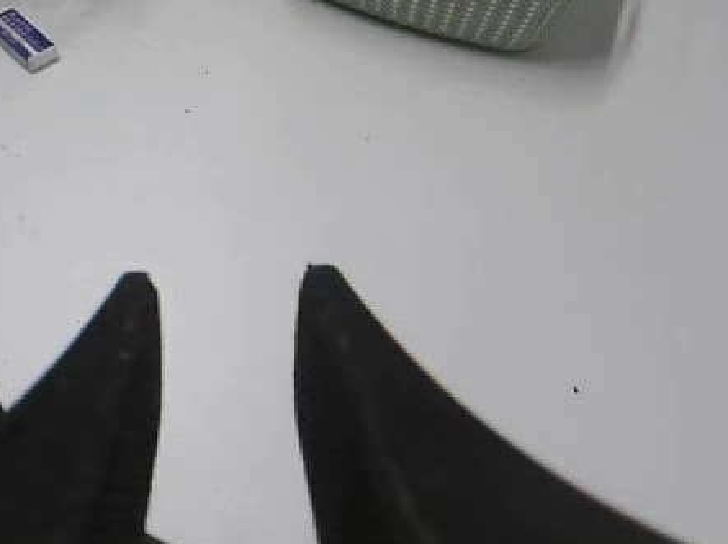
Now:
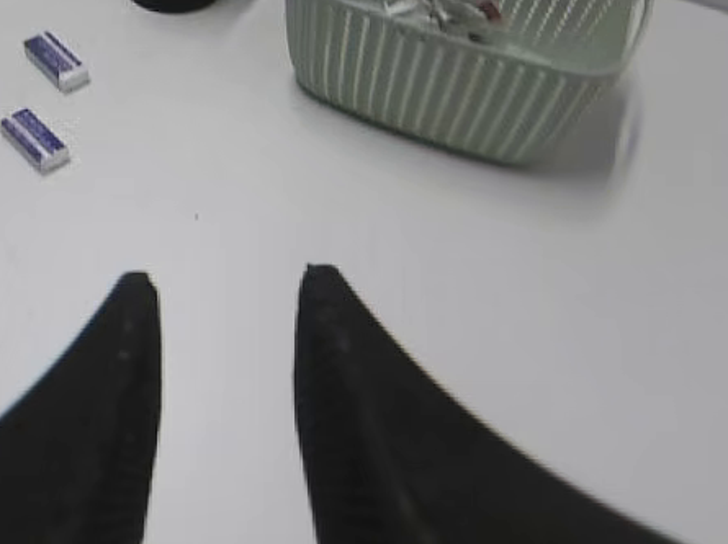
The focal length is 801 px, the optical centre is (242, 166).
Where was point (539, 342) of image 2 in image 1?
[537, 221]
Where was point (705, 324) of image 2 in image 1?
[706, 199]
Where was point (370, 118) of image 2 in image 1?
[364, 10]
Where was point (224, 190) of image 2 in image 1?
[217, 85]
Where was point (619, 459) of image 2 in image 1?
[618, 328]
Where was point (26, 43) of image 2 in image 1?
out of view
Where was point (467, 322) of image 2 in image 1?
[464, 204]
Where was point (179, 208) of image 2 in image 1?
[171, 103]
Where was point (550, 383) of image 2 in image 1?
[548, 258]
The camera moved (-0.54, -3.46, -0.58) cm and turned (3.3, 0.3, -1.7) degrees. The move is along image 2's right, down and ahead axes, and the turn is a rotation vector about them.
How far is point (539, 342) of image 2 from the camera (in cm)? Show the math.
Match in image 1: (537, 221)
Lens distortion: small
With the camera's turn undone = (537, 221) rotated by (-3.3, -0.3, 1.7) degrees = (532, 276)
Shift in y = 276 - 342 = -66 px
Pixels from centre = 276 - 166 = 110 px
Depth = (focal length * move down - pixels from centre * move ahead) / shift = (801 * (-3.46) - 110 * (-0.58)) / (-66) = (-2771.46 - (-63.8)) / (-66) = -2707.66 / (-66) = 41.0 cm
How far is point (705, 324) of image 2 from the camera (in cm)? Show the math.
Match in image 1: (706, 199)
Lens distortion: small
With the camera's turn undone = (706, 199) rotated by (-3.3, -0.3, 1.7) degrees = (701, 259)
Shift in y = 259 - 324 = -65 px
Pixels from centre = 259 - 166 = 93 px
Depth = (focal length * move down - pixels from centre * move ahead) / shift = (801 * (-3.46) - 93 * (-0.58)) / (-65) = (-2771.46 - (-53.94)) / (-65) = -2717.52 / (-65) = 41.8 cm
